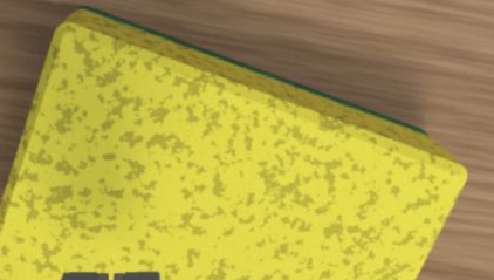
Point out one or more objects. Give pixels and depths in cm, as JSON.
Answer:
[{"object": "sponge", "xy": [221, 197], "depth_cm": 16.3}]

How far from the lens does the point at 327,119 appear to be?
0.528 feet

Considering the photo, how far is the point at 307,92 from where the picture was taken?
0.588ft

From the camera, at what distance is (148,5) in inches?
7.10

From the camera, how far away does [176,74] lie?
0.15 metres

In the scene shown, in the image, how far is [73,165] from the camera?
0.517ft

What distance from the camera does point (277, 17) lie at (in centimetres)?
18.4

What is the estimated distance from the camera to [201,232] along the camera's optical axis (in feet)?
0.54

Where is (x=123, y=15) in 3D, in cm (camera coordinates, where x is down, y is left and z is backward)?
(-3.0, 3.0, -18.0)

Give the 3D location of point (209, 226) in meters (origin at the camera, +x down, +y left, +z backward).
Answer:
(0.019, 0.008, -0.164)

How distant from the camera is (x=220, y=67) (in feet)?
0.55
